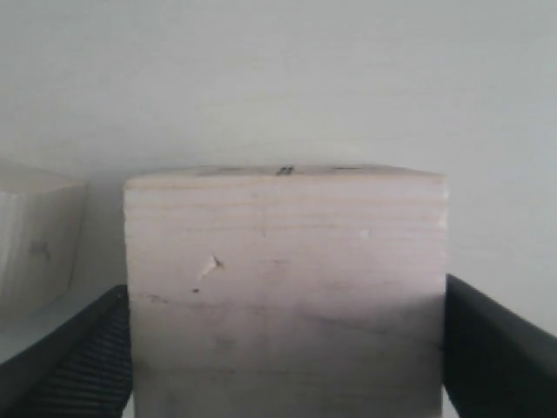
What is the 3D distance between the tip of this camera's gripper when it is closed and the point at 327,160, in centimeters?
7.8

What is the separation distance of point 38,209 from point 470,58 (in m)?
0.173

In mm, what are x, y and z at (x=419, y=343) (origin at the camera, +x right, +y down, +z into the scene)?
(32, 34, 98)

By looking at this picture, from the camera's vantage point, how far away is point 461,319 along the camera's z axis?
0.099 meters

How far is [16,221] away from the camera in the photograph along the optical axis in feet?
0.476

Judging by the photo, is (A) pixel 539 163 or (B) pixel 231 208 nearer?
(B) pixel 231 208

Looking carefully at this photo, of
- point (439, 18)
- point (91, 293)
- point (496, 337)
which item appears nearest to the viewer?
point (496, 337)

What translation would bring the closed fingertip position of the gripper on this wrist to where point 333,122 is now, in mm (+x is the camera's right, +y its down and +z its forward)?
(22, -62, 57)

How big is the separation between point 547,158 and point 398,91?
65 millimetres

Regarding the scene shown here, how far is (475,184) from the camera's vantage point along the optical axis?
6.97 inches

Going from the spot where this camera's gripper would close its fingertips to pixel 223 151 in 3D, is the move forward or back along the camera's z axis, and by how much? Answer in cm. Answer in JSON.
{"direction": "forward", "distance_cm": 6.1}

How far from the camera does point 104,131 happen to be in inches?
7.21

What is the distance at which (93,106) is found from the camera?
18.2 cm

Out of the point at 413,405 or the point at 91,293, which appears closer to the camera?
the point at 413,405

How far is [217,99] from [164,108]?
0.074 feet

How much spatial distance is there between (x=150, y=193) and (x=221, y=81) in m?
0.092

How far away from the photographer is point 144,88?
0.589 ft

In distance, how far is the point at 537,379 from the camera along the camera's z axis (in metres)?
0.073

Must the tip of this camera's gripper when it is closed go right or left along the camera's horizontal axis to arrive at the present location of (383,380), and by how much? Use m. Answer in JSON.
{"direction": "right", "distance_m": 0.023}

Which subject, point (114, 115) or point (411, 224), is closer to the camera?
point (411, 224)

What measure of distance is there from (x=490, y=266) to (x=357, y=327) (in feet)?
0.357

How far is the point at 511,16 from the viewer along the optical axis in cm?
16.7

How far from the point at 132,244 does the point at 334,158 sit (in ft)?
0.331

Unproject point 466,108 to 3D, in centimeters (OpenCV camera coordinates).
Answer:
(7.6, -3.3, 17.3)

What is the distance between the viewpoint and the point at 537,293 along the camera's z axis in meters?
0.181

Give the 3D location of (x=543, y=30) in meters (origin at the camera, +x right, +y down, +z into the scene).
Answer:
(0.103, -0.063, 0.167)

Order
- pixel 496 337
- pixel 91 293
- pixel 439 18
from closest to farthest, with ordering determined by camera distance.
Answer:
pixel 496 337 < pixel 439 18 < pixel 91 293
